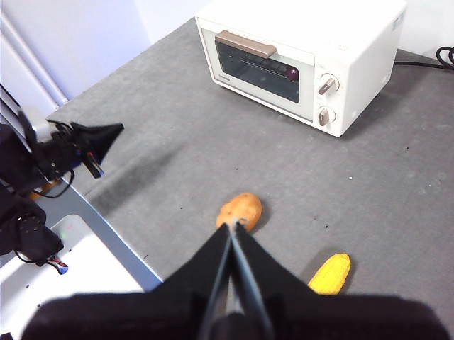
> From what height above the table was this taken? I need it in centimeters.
52.8 centimetres.
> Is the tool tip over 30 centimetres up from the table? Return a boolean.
True.
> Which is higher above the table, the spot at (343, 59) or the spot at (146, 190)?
The spot at (343, 59).
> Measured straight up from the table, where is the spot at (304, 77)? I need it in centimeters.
14.3 centimetres.
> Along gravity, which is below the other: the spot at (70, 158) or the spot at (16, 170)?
The spot at (70, 158).
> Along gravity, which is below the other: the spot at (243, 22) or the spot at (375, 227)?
The spot at (375, 227).
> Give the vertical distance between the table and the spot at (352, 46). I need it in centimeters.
20.3 centimetres.
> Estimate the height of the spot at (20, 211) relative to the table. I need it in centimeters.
14.3 centimetres.
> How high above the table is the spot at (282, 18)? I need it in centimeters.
20.2 centimetres.
